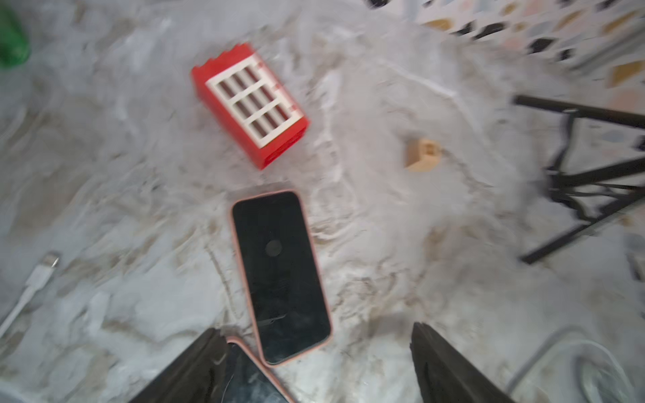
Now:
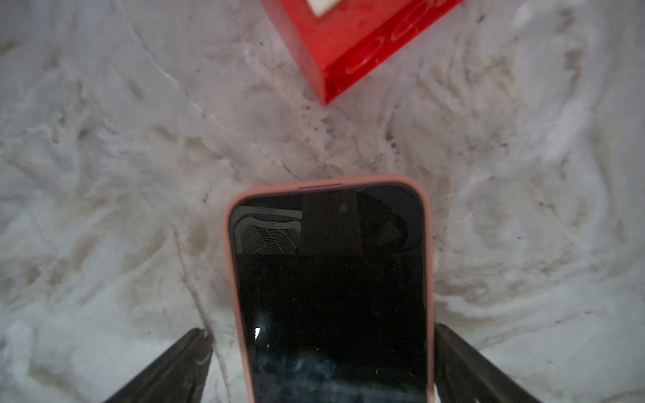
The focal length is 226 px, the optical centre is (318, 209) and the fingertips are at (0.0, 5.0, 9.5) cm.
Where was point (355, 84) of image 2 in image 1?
[271, 162]
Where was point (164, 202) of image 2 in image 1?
[195, 212]
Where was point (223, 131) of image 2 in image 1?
[222, 181]
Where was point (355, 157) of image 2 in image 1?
[274, 186]
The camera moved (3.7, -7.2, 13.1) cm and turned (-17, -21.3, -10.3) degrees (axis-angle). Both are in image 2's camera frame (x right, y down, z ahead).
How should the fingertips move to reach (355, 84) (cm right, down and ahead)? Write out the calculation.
In image 1: (271, 162)
Lens distortion: small, but non-square pixels can throw off triangulation
Depth by eye ≈ 8.1 cm
Right of the camera ≈ 1.3 cm
Down from the camera ≈ -4.2 cm
Offset = (right, down, depth) - fingertips = (1.3, -4.2, 8.1) - (0.0, 5.0, 9.5) = (1.3, -9.2, -1.4) cm
Between the fingers? no
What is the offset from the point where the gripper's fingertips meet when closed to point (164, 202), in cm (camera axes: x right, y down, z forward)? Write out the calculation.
In image 1: (195, 212)
Lens distortion: small
Without the rotation = (195, 212) rotated by (17, 21.3, 10.3) degrees = (293, 133)
Disparity in x = 293 - 164 = 129 px
Pixels from centre = 293 - 318 = -25 px
Depth = (focal length * move right - pixels from centre * move ahead) / disparity = (226 * 3.7 - (-25) * 13.1) / 129 = (836.2 - (-327.5)) / 129 = 1163.7 / 129 = 9.0 cm
Right of the camera = (x - centre x) * depth / focal length = (164 - 318) * 9.0 / 226 = -6.1 cm
Down from the camera = (y - centre y) * depth / focal length = (202 - 209) * 9.0 / 226 = -0.3 cm
Offset = (right, down, depth) - fingertips = (-6.1, -0.3, 9.0) - (0.0, 5.0, 9.5) = (-6.1, -5.3, -0.5) cm
Between the fingers? no
